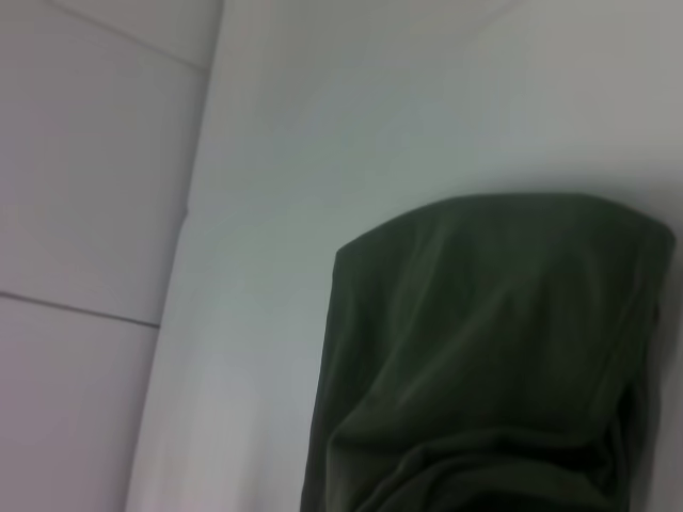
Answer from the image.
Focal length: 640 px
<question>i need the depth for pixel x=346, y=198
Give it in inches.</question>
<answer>approx. 20.6 inches</answer>
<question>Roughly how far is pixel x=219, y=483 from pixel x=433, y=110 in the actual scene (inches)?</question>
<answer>approx. 15.4 inches</answer>
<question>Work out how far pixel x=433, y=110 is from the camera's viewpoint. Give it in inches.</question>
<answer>approx. 17.9 inches</answer>
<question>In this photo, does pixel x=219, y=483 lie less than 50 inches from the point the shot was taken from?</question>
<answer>yep</answer>
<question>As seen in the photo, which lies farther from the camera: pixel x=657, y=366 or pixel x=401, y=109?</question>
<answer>pixel x=401, y=109</answer>
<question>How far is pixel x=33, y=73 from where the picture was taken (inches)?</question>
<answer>approx. 33.2 inches</answer>
